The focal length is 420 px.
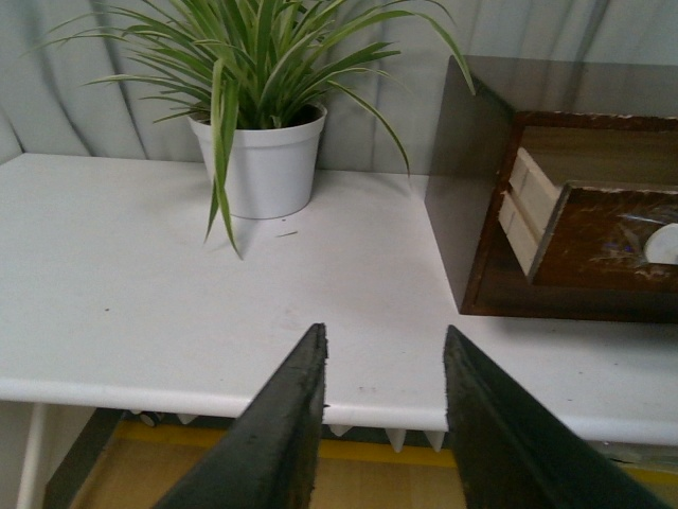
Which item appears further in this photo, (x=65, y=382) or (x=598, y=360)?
(x=598, y=360)

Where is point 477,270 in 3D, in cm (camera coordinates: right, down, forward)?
(13.0, 1.0, 39.5)

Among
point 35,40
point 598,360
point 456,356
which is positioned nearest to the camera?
point 456,356

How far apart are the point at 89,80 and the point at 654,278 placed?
75.2cm

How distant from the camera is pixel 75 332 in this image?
390 mm

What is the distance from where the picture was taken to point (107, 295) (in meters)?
0.43

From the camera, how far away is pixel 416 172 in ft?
2.25

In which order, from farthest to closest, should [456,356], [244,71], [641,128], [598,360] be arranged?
[244,71] > [598,360] > [641,128] > [456,356]

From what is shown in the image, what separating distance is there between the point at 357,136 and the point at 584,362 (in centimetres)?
45.0

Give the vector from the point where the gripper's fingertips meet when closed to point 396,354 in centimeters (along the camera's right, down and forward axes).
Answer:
(4.2, 6.7, 28.2)

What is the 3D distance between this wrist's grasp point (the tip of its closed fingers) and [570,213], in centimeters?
20.2

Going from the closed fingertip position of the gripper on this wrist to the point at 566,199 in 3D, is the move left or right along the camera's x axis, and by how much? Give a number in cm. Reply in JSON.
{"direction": "right", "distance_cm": 12.3}

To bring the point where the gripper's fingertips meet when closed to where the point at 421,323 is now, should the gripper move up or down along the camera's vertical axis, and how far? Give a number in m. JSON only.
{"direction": "down", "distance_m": 0.044}

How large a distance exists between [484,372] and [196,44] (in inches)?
18.52

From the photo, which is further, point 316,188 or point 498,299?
point 316,188

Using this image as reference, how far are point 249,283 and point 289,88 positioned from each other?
242mm

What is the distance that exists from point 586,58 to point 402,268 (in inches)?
15.61

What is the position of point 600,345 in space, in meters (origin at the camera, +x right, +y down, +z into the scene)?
(0.252, 0.082, 0.404)

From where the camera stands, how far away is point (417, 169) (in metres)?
0.68

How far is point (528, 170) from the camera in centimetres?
30.5

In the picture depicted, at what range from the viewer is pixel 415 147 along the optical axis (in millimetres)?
660

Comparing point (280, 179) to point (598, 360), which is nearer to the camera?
point (598, 360)

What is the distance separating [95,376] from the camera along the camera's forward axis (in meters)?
0.35

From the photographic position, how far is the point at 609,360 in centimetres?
38.9

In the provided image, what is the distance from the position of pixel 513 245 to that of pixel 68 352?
38.8 cm

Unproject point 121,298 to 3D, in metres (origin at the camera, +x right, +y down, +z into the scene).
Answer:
(-0.223, 0.039, 0.431)

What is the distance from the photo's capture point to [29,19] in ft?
1.95
